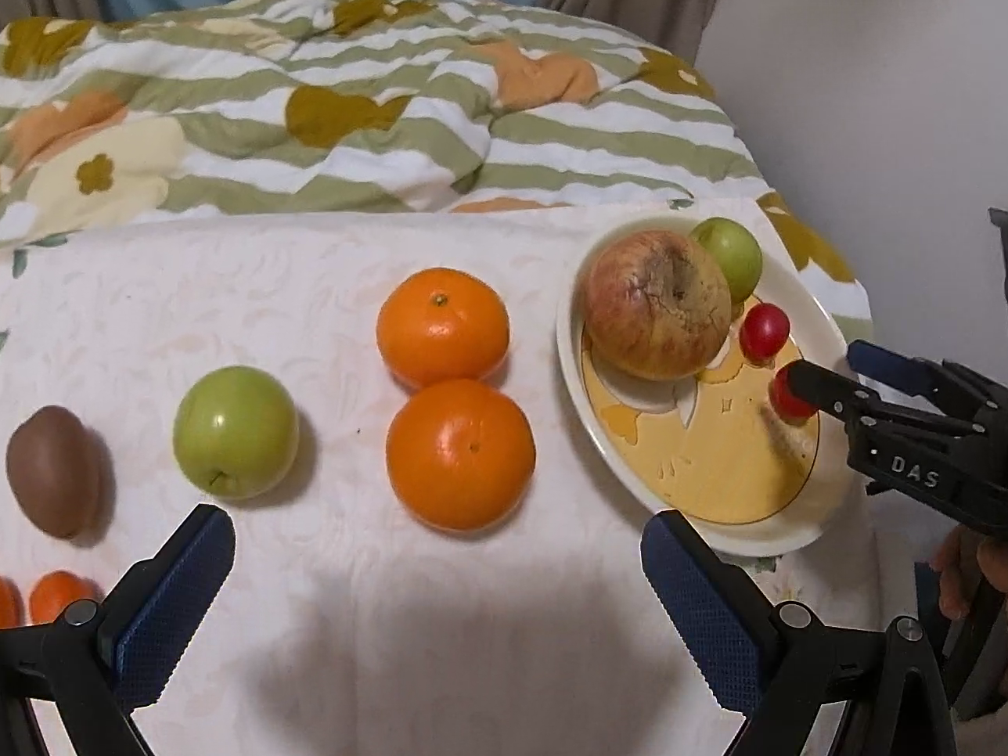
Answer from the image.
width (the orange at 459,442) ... 5.6 cm
